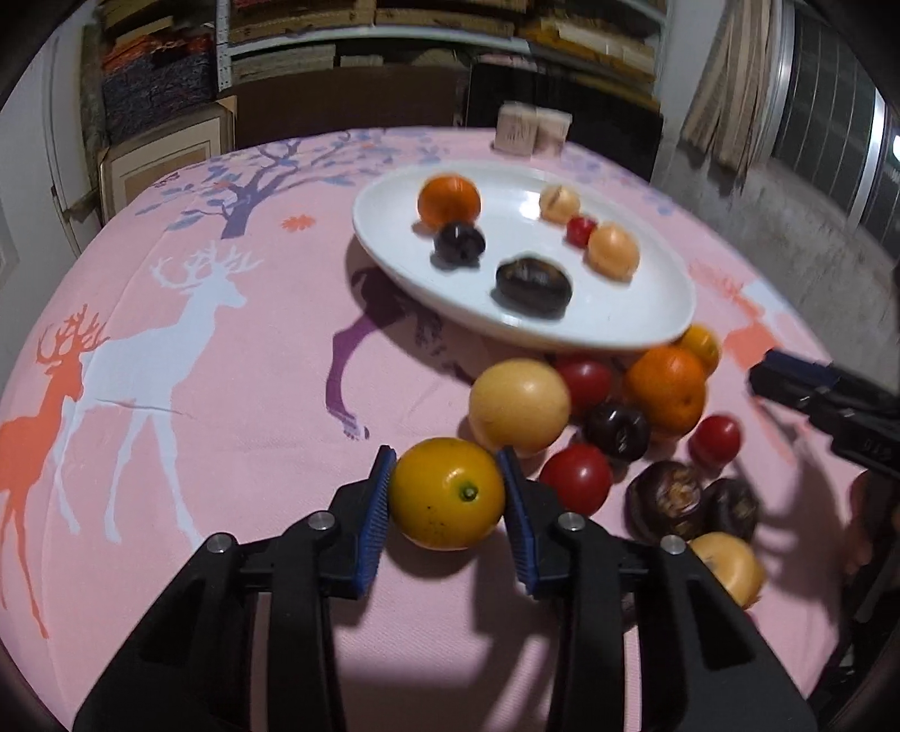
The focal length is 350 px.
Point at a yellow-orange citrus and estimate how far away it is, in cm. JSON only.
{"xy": [448, 492], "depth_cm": 9.1}
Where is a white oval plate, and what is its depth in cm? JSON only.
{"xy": [618, 316], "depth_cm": 20.8}
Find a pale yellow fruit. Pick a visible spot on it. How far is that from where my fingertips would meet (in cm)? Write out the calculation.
Where the fingertips would meet: pixel (443, 461), depth ≈ 13.1 cm
Pale yellow fruit: pixel (521, 406), depth ≈ 12.3 cm
Forward = object depth - fingertip depth = 12.3 - 13.1 = -0.8 cm
Right of the fingertips ≈ 2.8 cm
Down from the fingertips ≈ -2.2 cm
Straight-line distance = √(forward² + right² + down²) = √((-0.8)² + 2.8² + (-2.2)²) = 3.6 cm
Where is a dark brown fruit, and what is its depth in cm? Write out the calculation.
Pixel: (534, 286)
Edges: (496, 272), (570, 300)
Span in the image = √((570 - 496)² + (300 - 272)²) = 79 px
Physical span ≈ 4.5 cm
Distance = focal length · physical span / span in the image = 350 · 4.5 / 79 = 19.9 cm
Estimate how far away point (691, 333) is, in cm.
17.1
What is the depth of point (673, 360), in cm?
13.6
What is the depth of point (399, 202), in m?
0.254
